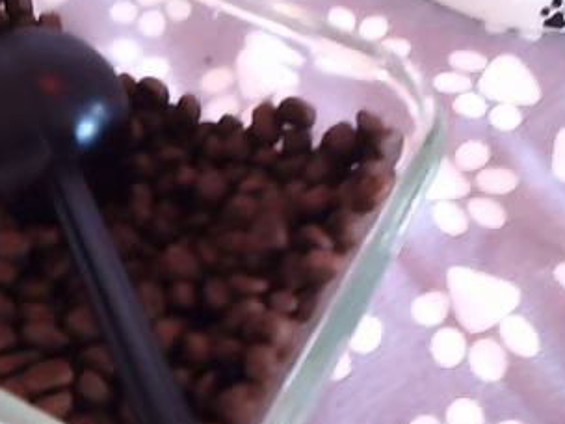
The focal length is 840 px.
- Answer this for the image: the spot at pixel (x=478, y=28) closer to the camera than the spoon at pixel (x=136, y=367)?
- no
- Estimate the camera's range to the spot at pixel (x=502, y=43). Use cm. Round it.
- 29 centimetres
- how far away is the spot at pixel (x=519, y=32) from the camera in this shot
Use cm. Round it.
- 30 centimetres
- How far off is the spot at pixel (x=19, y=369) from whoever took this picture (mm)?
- 170 millimetres
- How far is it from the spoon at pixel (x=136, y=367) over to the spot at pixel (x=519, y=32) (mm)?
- 206 millimetres
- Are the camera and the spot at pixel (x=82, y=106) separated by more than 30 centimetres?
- no
